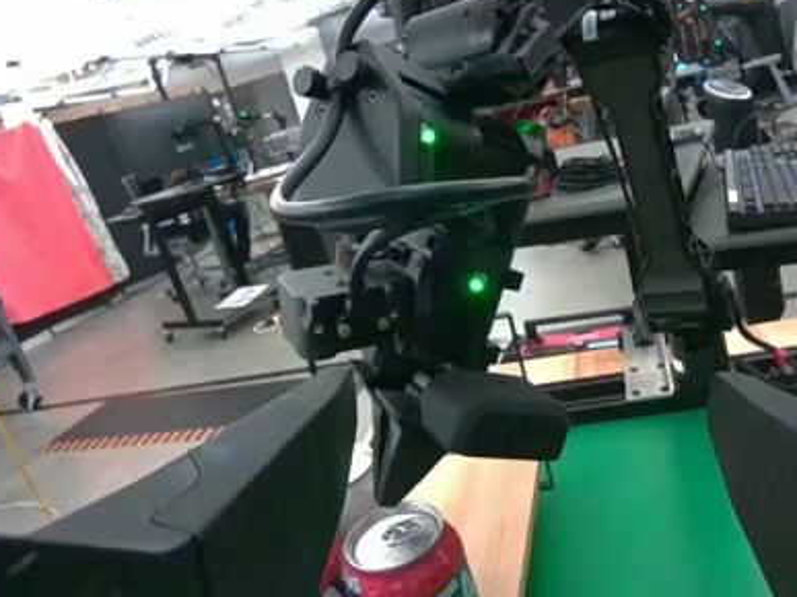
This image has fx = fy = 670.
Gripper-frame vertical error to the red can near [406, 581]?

Down: 19.5 cm

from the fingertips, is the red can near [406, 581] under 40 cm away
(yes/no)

Yes

